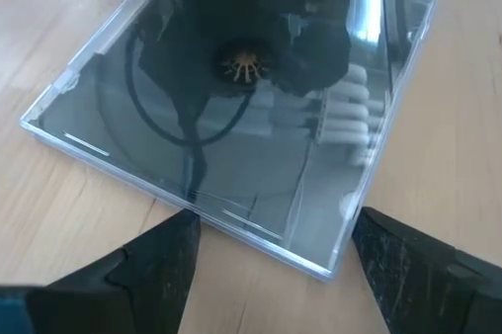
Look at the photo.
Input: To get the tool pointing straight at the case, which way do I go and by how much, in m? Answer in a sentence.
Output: Move 0.020 metres to the left and 0.039 metres up to align with the case.
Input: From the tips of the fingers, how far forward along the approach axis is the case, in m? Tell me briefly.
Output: 0.035 metres along the approach axis.
